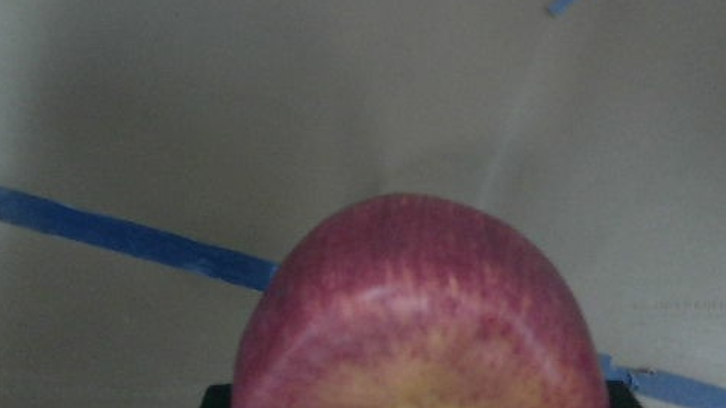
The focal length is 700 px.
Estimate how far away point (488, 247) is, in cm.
13.9
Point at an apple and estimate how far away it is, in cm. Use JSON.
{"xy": [417, 370], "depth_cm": 12.4}
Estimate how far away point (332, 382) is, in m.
0.125
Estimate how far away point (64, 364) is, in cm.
19.3
